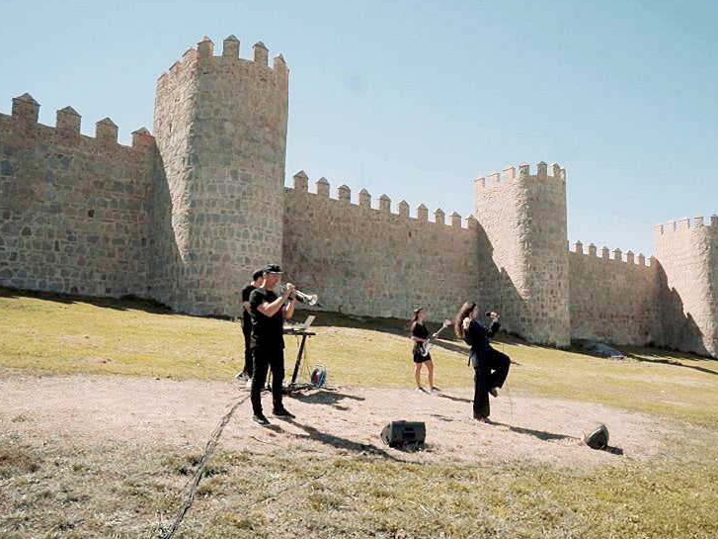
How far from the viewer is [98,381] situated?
9.21 meters

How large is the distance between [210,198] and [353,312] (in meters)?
9.53

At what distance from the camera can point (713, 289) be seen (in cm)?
3491

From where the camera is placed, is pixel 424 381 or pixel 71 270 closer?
pixel 424 381

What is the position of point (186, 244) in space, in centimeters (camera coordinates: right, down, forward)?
(-600, -87, 2031)

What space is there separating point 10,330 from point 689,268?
125 ft

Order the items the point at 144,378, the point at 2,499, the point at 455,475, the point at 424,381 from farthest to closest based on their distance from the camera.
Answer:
the point at 424,381, the point at 144,378, the point at 455,475, the point at 2,499

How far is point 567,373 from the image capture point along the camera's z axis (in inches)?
735

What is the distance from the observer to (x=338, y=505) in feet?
16.1

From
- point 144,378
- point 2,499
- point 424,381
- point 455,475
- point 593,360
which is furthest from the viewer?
point 593,360

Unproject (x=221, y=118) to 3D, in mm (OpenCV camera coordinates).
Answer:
(-4924, -5478, 20880)

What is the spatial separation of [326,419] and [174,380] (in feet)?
11.7

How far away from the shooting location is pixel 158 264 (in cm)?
2176

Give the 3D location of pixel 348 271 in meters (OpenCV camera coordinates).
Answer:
(-0.48, 0.09, 27.19)

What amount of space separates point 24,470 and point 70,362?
6.08m

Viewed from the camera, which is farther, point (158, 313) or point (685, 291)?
point (685, 291)

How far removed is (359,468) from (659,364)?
25656 mm

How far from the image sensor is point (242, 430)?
6821 millimetres

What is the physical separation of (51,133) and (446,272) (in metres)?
19.1

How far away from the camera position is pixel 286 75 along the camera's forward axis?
22.6 metres

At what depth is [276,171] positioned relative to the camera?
2172cm

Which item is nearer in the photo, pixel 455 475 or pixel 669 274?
pixel 455 475

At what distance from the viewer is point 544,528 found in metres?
4.84
